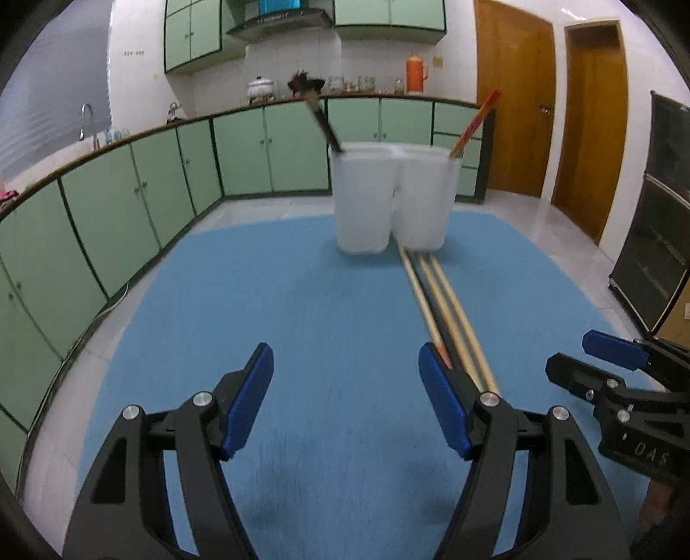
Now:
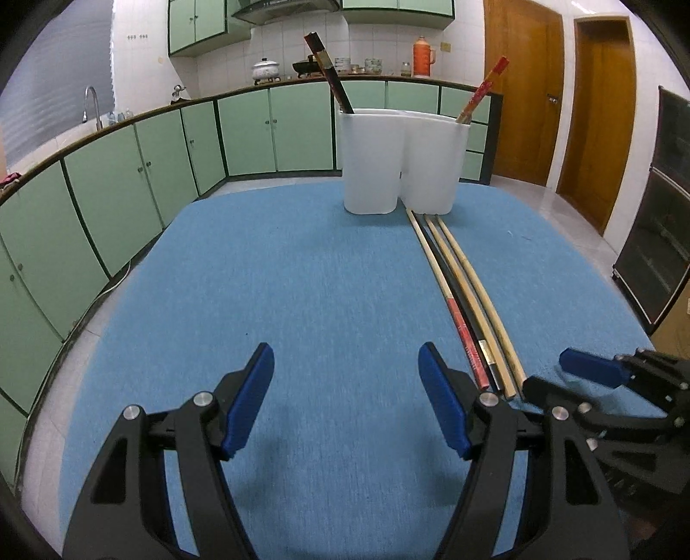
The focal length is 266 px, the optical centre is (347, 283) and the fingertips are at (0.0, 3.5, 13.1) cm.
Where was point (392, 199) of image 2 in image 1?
[383, 238]
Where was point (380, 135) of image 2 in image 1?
[371, 176]
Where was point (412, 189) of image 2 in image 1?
[404, 227]
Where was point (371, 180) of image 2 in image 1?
[362, 220]
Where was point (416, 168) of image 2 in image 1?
[408, 206]
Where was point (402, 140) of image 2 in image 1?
[393, 180]
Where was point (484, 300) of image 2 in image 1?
[473, 343]
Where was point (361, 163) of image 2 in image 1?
[353, 203]
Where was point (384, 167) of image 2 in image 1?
[375, 207]
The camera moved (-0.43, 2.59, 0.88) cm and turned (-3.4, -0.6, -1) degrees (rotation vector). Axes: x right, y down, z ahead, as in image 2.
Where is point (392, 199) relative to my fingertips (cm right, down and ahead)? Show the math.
In image 1: (383, 238)
Lens distortion: too large to triangulate
Depth: about 29.7 cm
Right of the camera: about 5.2 cm
Down from the camera: about -9.8 cm
From the fingertips = (right, down, depth) - fingertips = (5.2, -9.8, 29.7) - (0.0, 3.5, 13.1) = (5.2, -13.3, 16.6) cm
Between the fingers? no
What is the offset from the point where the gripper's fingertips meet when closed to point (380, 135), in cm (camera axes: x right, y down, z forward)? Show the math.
In image 1: (371, 176)
Lens distortion: too large to triangulate
Depth: about 23.6 cm
Right of the camera: about 3.3 cm
Down from the camera: about -14.9 cm
From the fingertips = (right, down, depth) - fingertips = (3.3, -14.9, 23.6) - (0.0, 3.5, 13.1) = (3.3, -18.4, 10.5) cm
Between the fingers? no
